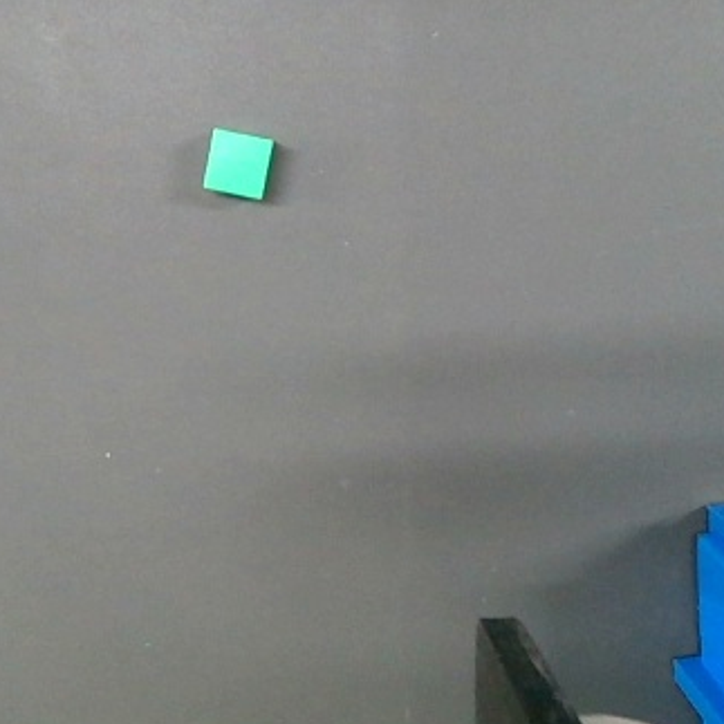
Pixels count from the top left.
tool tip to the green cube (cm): 39.4
